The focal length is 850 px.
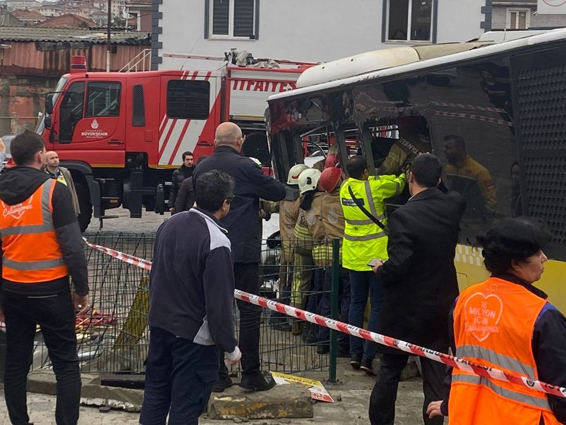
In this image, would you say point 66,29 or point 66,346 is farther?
point 66,29

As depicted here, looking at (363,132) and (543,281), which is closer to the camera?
(543,281)

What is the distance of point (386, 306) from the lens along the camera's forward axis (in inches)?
209

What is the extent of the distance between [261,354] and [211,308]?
301cm

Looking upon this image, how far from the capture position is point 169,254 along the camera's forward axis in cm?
459

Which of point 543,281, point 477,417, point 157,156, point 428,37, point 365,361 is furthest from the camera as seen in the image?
point 428,37

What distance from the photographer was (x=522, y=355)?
301cm

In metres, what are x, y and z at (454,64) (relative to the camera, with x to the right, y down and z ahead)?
(1.23, -1.06, 6.03)

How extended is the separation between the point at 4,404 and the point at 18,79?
2416 cm

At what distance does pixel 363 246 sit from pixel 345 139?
155 centimetres

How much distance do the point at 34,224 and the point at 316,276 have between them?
3.15m

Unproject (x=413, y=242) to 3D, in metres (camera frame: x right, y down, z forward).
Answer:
(0.79, 0.18, 5.11)

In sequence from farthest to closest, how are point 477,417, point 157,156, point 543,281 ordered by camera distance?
point 157,156
point 543,281
point 477,417

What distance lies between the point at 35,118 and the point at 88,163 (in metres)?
13.2

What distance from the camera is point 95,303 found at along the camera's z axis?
712 cm

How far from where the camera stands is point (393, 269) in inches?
202

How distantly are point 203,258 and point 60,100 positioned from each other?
1276 cm

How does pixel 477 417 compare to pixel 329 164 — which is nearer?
pixel 477 417

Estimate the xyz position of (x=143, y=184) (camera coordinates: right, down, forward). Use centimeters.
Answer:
(-275, -56, 1687)

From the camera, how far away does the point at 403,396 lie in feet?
22.0

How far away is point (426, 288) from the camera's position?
519cm

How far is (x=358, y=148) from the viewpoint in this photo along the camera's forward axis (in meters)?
8.07

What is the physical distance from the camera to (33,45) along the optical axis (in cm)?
2861
